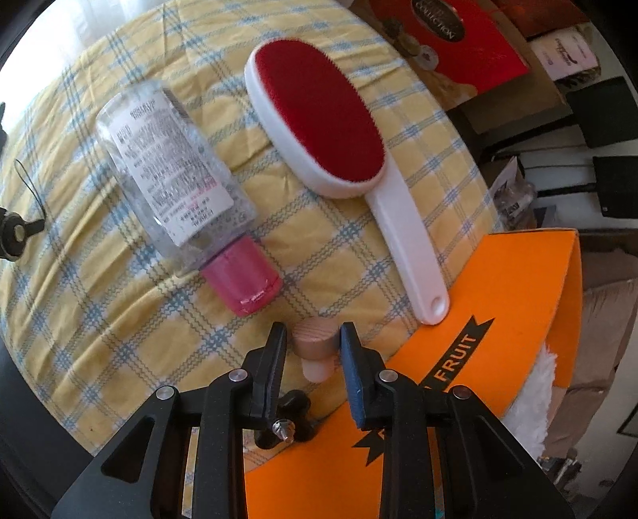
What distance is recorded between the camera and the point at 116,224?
0.310ft

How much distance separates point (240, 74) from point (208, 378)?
0.572 feet

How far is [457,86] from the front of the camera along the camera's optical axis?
307 millimetres

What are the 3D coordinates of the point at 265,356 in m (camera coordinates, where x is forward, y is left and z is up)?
(0.088, 0.018, -0.035)

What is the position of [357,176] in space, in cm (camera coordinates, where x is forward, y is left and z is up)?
(10.8, -2.1, 4.1)

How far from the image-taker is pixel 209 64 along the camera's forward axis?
0.339ft

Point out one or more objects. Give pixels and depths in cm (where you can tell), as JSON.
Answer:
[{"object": "red-faced white lint brush", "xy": [319, 116], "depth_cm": 10.1}, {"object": "white duster", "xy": [534, 399]}, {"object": "yellow checked tablecloth", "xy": [100, 311]}, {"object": "small stopper", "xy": [316, 344], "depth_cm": 10.5}, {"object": "clear bottle", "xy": [176, 176]}, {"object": "black star knob", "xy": [297, 403], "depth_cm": 11.9}]

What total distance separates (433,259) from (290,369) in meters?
0.102

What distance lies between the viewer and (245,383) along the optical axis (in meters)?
0.071

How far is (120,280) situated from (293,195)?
101 mm

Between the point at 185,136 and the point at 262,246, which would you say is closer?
the point at 185,136

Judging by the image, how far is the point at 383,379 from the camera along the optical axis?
73mm

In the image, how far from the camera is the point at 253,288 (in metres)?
0.094

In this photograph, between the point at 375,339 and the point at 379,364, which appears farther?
the point at 375,339

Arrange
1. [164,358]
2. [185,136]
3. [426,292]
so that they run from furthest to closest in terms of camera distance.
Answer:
[426,292]
[164,358]
[185,136]

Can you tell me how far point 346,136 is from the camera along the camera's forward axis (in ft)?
0.346

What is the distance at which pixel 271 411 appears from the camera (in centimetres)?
6.6

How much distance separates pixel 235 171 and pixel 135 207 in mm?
54
